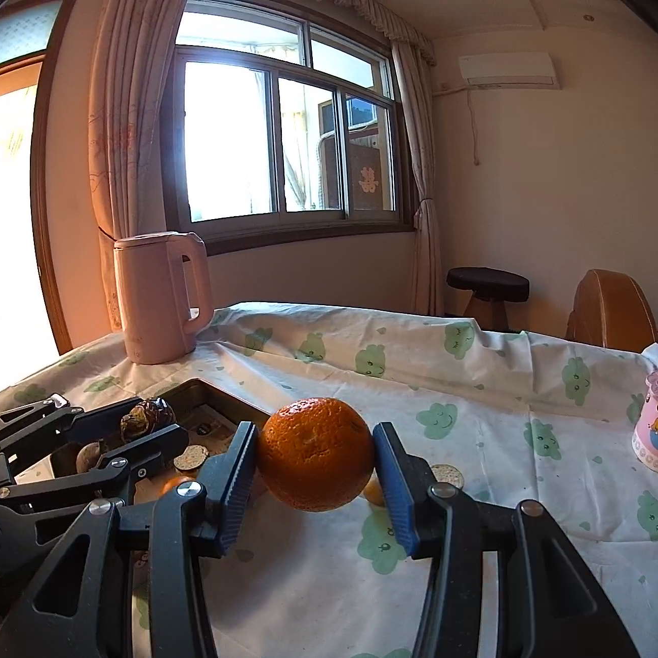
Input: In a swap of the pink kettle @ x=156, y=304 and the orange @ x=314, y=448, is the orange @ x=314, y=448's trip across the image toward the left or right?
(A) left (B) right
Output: A
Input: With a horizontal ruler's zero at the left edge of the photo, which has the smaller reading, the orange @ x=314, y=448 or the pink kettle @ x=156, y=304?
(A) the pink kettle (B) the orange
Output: A
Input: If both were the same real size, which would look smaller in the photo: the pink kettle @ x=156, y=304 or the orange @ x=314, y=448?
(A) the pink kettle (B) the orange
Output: A
